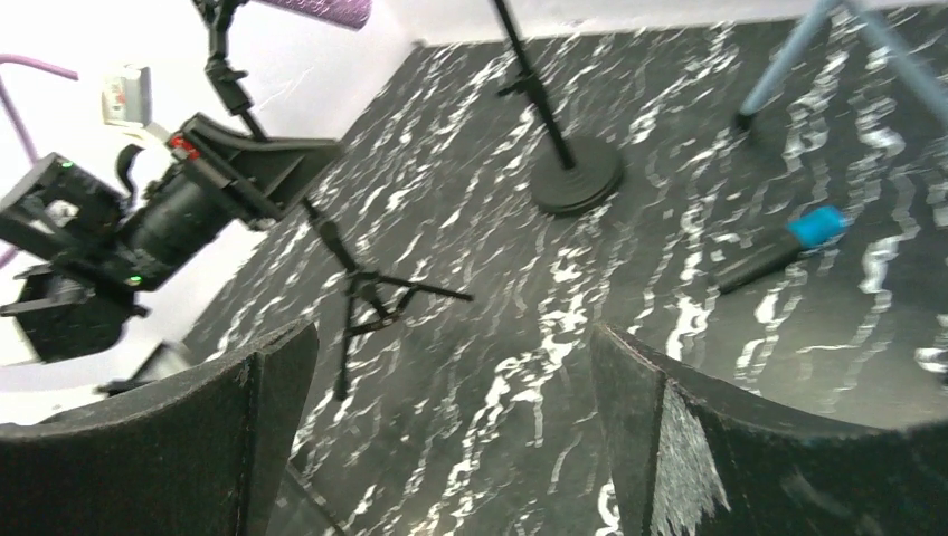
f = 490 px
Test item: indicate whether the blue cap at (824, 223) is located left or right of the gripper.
Right.
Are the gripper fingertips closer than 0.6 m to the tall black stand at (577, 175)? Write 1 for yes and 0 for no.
1
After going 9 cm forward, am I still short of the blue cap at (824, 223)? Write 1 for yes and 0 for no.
1
